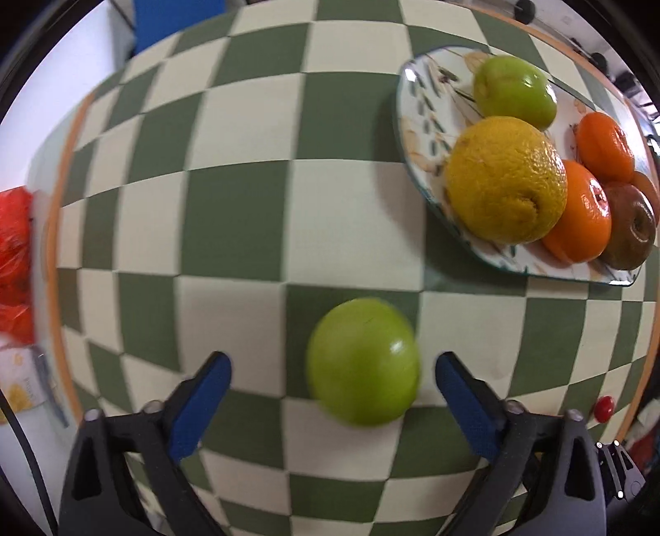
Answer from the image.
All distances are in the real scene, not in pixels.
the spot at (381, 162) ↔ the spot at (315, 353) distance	110 millimetres
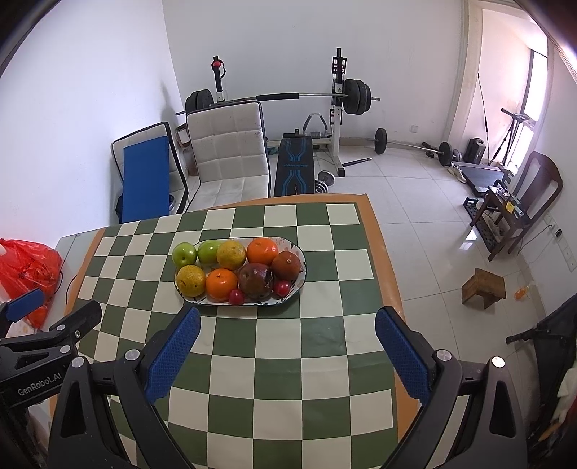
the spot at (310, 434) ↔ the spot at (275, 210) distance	492 millimetres
